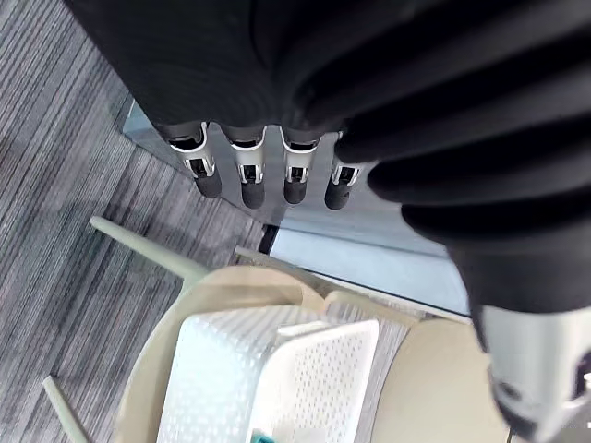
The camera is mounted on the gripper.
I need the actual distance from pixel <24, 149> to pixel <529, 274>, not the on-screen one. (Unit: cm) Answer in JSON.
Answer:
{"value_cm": 69.6}
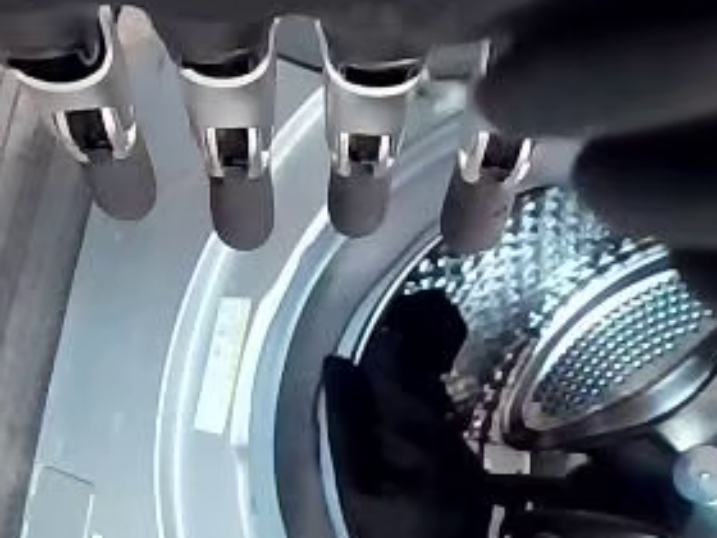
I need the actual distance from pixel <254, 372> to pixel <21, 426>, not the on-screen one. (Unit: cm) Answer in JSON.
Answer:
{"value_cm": 27.4}
